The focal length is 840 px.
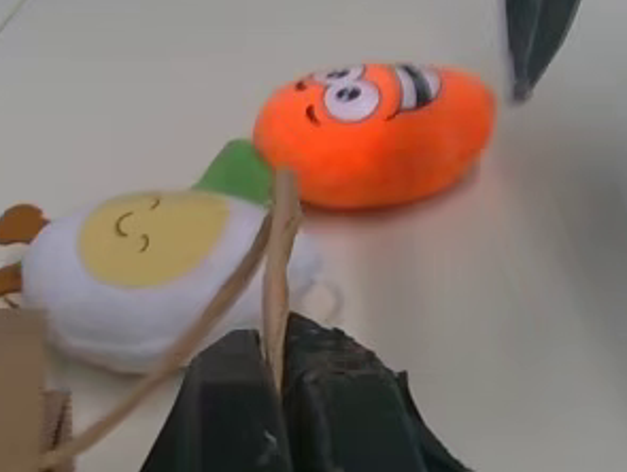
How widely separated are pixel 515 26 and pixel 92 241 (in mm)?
141

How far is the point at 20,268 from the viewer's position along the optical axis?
271mm

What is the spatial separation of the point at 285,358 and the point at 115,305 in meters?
0.17

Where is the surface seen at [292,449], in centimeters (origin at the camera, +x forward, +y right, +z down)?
(7.1, -0.2, 1.8)

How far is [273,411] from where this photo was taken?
0.07 m

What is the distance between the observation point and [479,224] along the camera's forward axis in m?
0.32

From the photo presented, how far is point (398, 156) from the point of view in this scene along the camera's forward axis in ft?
1.01

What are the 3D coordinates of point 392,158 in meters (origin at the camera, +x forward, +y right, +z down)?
(0.309, 0.028, -0.028)

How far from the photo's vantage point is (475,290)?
0.952ft

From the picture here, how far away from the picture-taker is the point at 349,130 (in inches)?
12.10

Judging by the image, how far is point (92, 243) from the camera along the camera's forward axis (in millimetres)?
255

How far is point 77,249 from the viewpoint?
254 mm

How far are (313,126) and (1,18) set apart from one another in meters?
0.31

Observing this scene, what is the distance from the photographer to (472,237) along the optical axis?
31.2 cm

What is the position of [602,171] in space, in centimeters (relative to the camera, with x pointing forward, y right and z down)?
(33.4, 10.9, -2.4)
